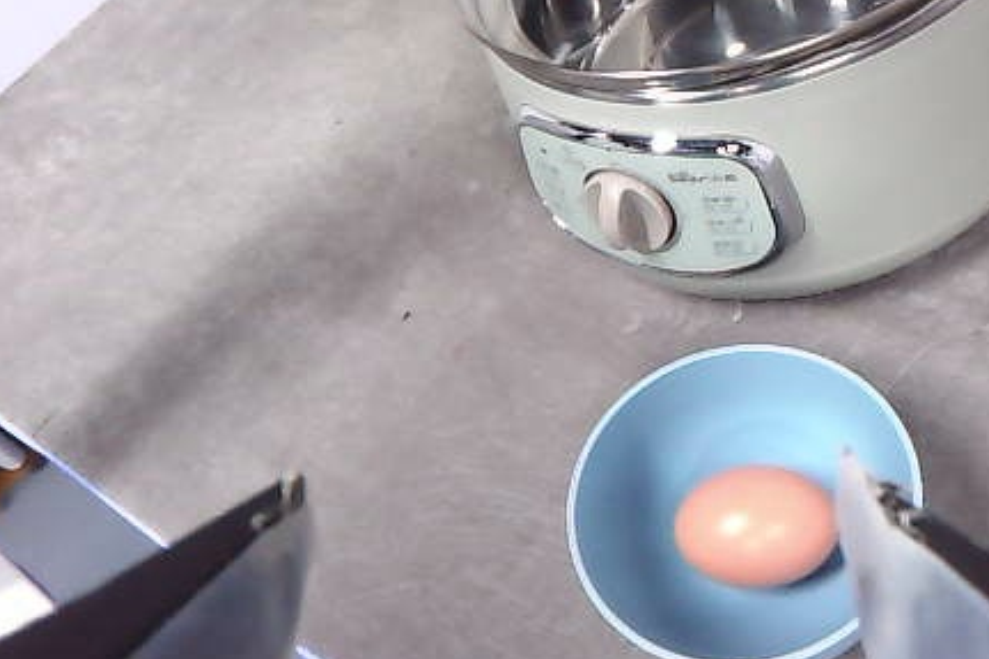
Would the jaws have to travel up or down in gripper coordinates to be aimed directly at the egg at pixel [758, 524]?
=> down
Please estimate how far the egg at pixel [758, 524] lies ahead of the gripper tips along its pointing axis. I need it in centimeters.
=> 18.5
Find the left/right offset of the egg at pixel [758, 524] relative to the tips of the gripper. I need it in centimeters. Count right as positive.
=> 6.0
